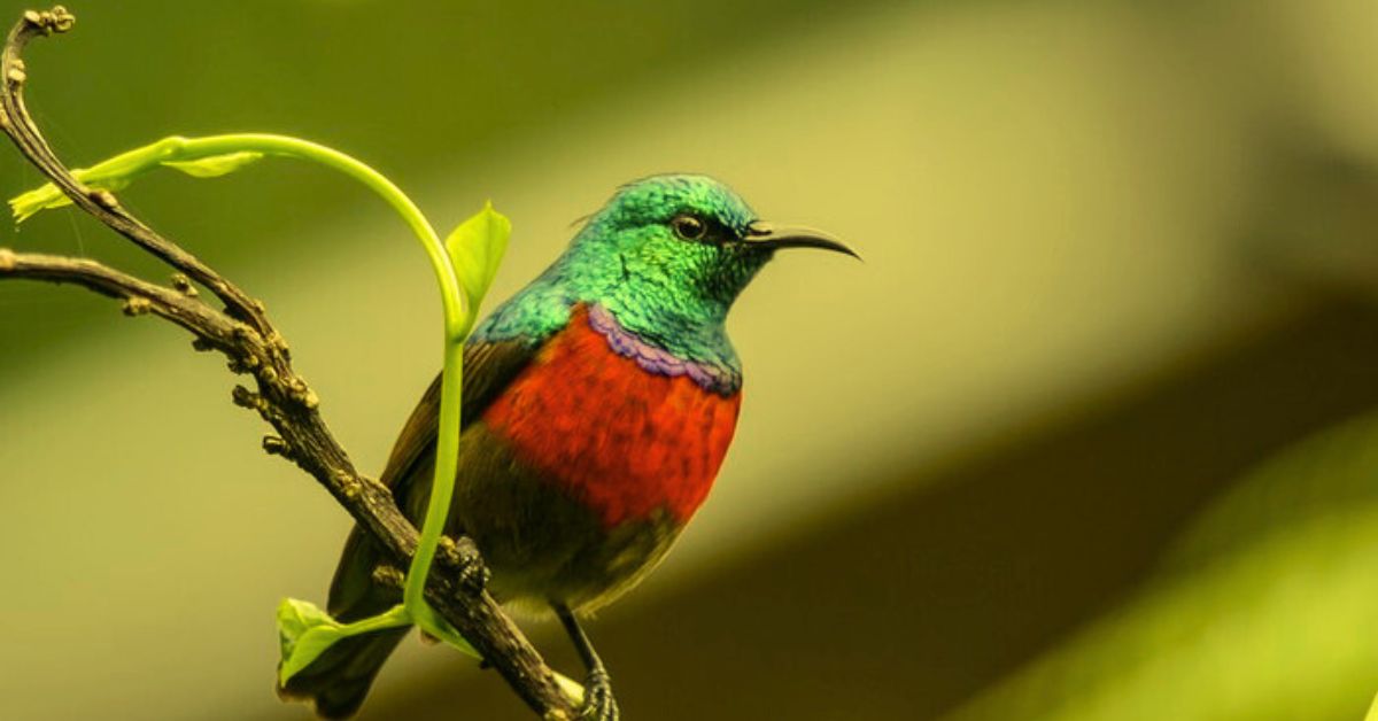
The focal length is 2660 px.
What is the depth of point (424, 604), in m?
0.476
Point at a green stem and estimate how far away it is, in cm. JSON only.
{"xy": [453, 332], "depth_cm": 44.8}
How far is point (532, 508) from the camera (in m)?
0.536
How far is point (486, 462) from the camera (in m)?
0.544
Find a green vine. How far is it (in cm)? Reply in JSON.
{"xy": [461, 311], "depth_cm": 44.8}
